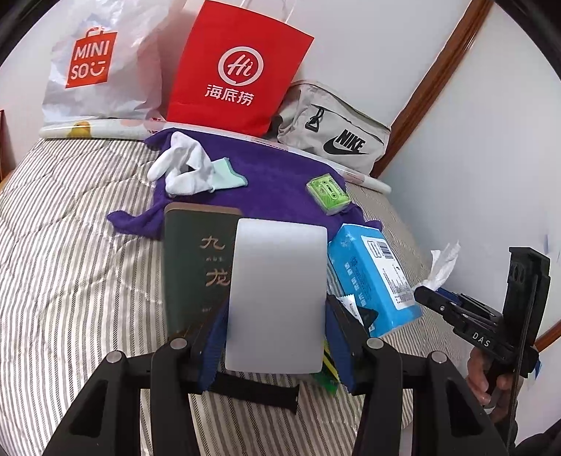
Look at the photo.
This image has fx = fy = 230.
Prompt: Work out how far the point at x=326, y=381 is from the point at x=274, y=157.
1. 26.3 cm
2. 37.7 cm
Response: 2

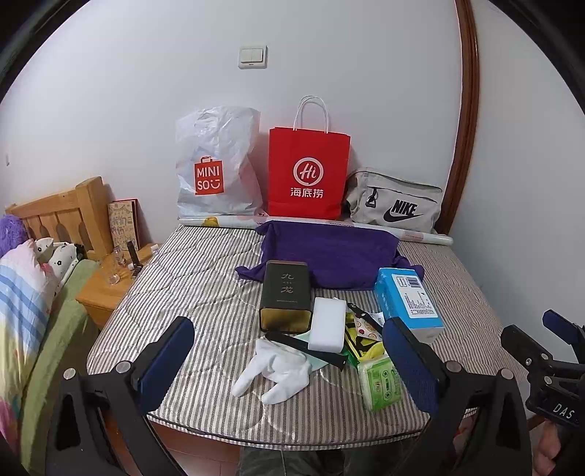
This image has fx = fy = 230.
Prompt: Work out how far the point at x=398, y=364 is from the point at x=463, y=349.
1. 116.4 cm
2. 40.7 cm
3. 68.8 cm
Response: 2

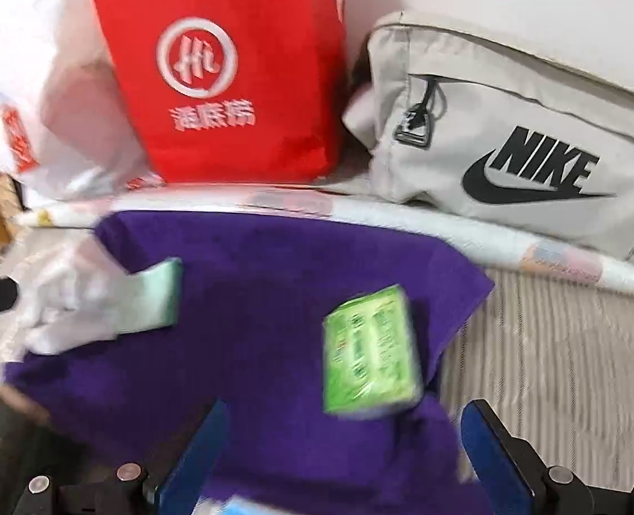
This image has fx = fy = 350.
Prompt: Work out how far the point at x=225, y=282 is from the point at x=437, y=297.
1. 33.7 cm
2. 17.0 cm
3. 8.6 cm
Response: 2

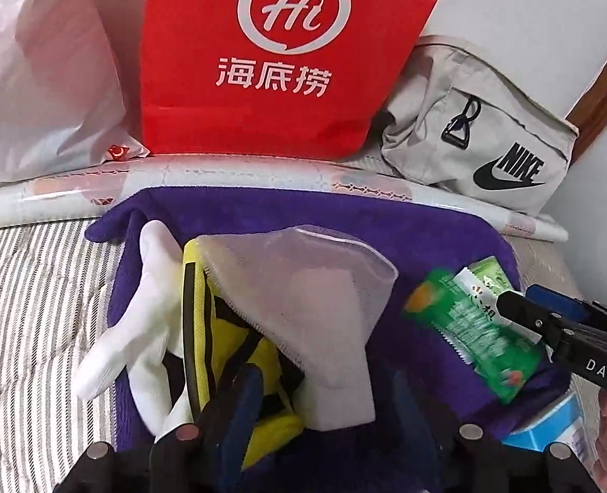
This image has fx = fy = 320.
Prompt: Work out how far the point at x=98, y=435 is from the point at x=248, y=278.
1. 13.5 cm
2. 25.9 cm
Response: 1

